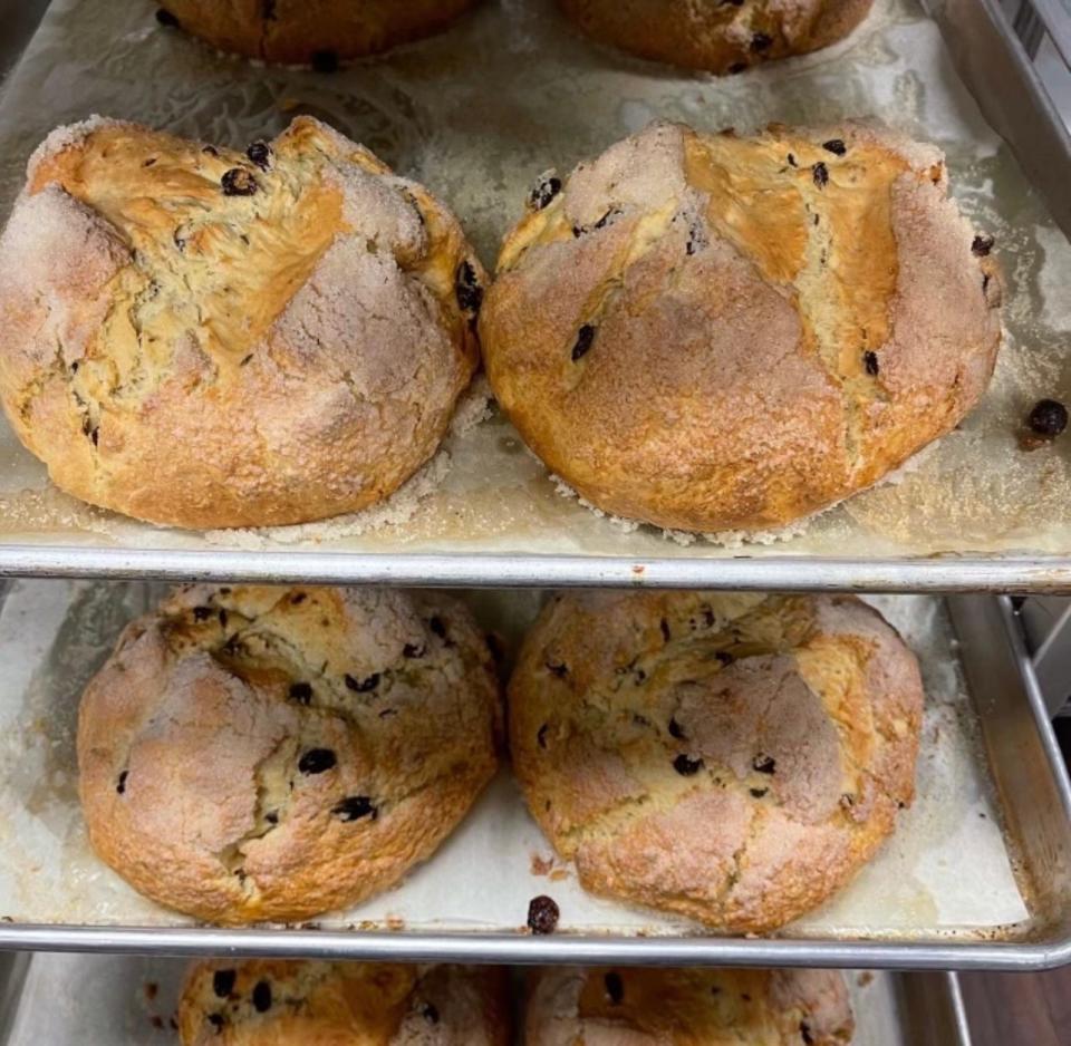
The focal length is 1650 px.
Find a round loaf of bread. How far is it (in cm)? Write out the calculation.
Position in the image: (740, 320)
Edges: (485, 360), (999, 280)
Apparent size = sqrt((999 - 485)**2 + (360 - 280)**2) = 520 px
Physical size ~ 18.5 cm
Distance = focal length * physical size / apparent size = 1650 * 18.5 / 520 = 58.7 cm
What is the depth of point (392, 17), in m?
0.77
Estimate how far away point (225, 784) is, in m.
0.69
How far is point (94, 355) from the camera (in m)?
0.58
